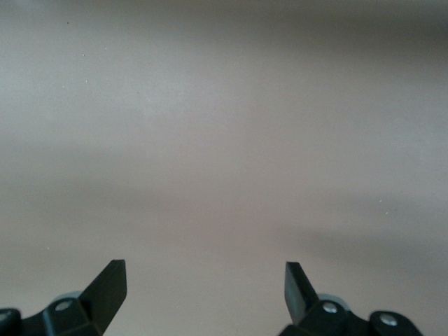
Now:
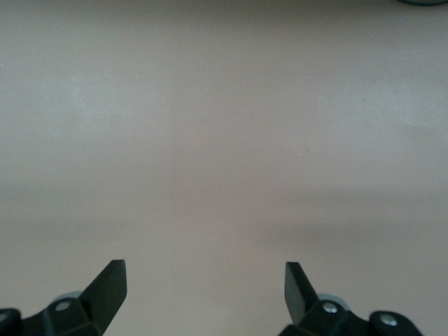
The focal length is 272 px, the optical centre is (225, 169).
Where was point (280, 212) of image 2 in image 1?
[352, 273]
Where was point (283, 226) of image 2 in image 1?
[353, 290]
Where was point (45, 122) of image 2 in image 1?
[116, 139]
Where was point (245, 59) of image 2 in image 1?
[337, 95]
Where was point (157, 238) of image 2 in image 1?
[210, 275]
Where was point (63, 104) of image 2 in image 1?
[135, 124]
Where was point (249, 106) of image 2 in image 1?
[334, 148]
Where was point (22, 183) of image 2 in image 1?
[87, 195]
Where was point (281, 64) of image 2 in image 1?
[380, 105]
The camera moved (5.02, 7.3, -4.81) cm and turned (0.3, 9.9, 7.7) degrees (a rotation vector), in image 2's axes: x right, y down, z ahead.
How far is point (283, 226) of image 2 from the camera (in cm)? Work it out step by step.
Match in image 1: (353, 290)
Lens distortion: small
With the camera's turn undone = (353, 290) rotated by (-0.3, -9.9, -7.7) degrees = (314, 270)
Disparity in y = 270 - 226 = 44 px
Pixels from centre = 270 - 169 = 101 px
Depth = (focal length * move down - pixels from centre * move ahead) / disparity = (272 * 7.3 - 101 * (-4.81)) / 44 = (1985.6 - (-485.81)) / 44 = 2471.41 / 44 = 56.2 cm
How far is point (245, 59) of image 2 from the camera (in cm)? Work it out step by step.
Match in image 1: (337, 95)
Lens distortion: small
With the camera's turn undone = (337, 95) rotated by (-0.3, -9.9, -7.7) degrees = (275, 90)
Disparity in y = 90 - 59 = 31 px
Pixels from centre = 90 - 169 = -79 px
Depth = (focal length * move down - pixels from centre * move ahead) / disparity = (272 * 7.3 - (-79) * (-4.81)) / 31 = (1985.6 - 379.99) / 31 = 1605.61 / 31 = 51.8 cm
